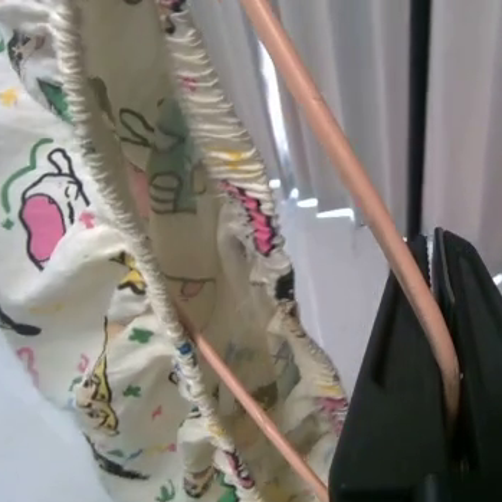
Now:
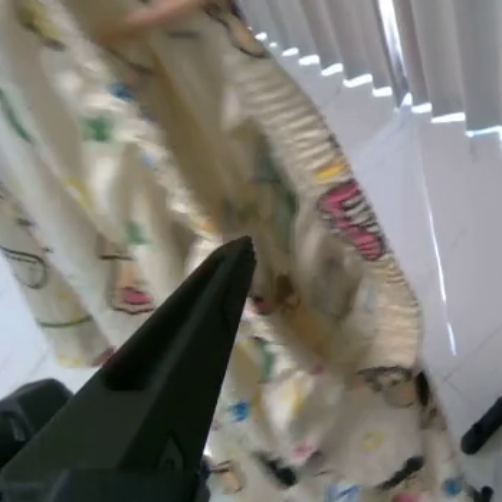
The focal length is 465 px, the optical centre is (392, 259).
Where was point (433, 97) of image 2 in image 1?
[319, 193]
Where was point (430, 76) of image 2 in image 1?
[316, 175]
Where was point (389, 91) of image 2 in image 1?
[277, 184]
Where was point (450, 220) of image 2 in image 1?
[337, 313]
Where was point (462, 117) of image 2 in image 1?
[347, 214]
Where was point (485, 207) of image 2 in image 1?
[371, 300]
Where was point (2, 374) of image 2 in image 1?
out of view
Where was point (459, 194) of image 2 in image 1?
[346, 287]
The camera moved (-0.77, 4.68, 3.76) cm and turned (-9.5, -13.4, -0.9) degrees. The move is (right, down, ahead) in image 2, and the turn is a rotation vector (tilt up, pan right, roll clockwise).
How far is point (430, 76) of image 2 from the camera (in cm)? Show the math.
Match in image 1: (316, 175)
Lens distortion: small
Corrected for the turn = (316, 175) rotated by (9.5, 13.4, 0.9) degrees = (427, 93)
Disparity in y = 93 - 76 = 17 px
Pixels from centre = 93 - 259 = -166 px
Depth = (focal length × move down - pixels from centre × move ahead) / disparity = (465 × 4.68 - (-166) × 3.76) / 17 = (2176.2 - (-624.16)) / 17 = 2800.36 / 17 = 164.7 cm
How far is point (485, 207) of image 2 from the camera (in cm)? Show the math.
Match in image 1: (371, 300)
Lens distortion: small
Corrected for the turn = (371, 300) rotated by (9.5, 13.4, 0.9) degrees = (481, 223)
Disparity in y = 223 - 207 = 16 px
Pixels from centre = 223 - 259 = -36 px
Depth = (focal length × move down - pixels from centre × move ahead) / disparity = (465 × 4.68 - (-36) × 3.76) / 16 = (2176.2 - (-135.36)) / 16 = 2311.56 / 16 = 144.5 cm
